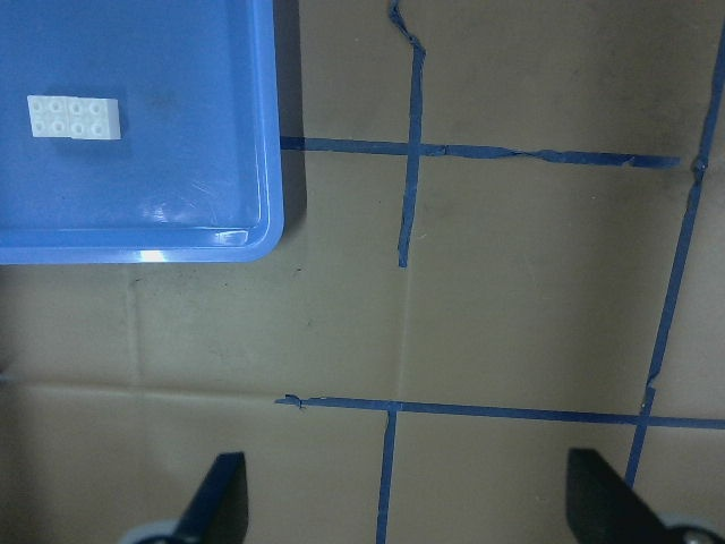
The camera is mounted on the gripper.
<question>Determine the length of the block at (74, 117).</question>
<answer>6.8 cm</answer>
